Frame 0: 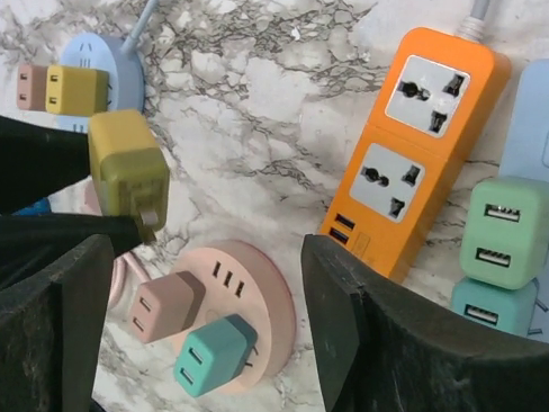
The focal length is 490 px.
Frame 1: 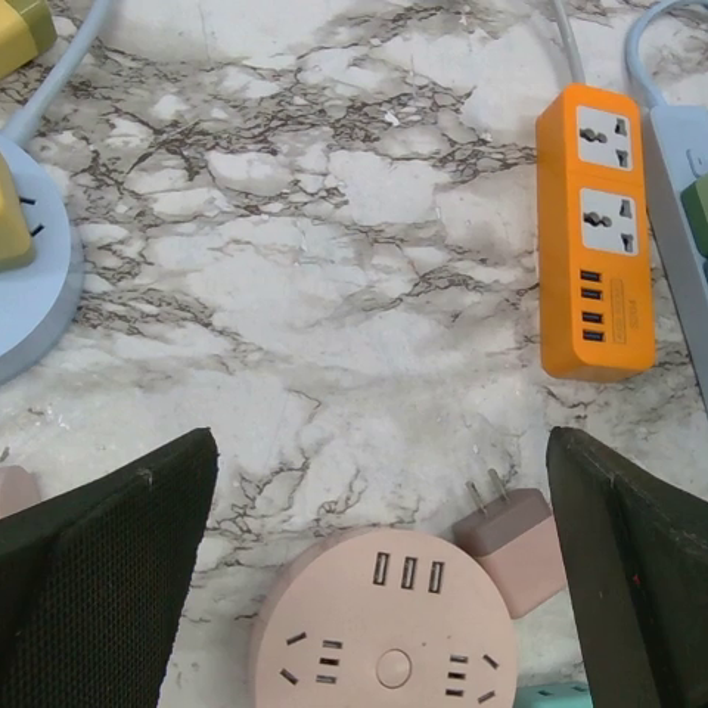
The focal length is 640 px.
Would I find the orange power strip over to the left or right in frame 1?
right
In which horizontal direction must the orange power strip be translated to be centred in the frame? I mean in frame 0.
left
